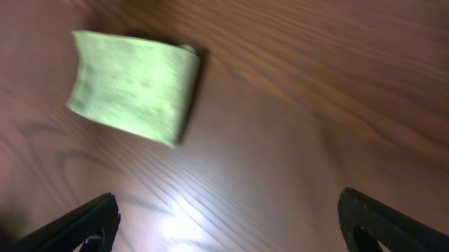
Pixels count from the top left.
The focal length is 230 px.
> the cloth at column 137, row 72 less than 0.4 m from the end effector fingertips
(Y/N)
Y.
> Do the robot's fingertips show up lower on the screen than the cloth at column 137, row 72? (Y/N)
Y.
